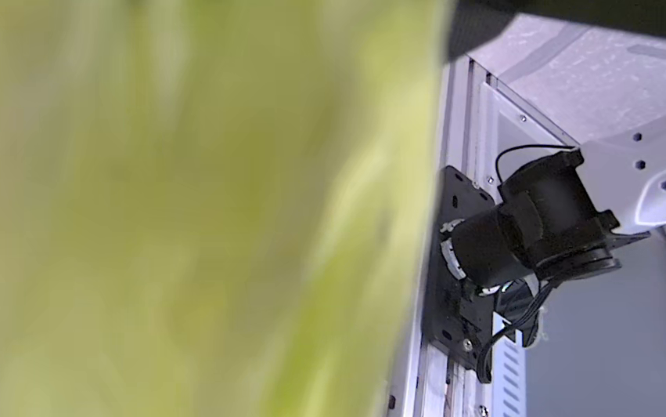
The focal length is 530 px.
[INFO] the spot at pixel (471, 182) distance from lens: 25.2 inches
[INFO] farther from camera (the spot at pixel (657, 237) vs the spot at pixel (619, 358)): The spot at pixel (657, 237)
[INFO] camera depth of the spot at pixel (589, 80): 31.5 inches
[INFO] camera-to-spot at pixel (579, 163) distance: 18.6 inches
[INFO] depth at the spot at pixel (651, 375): 28.2 inches
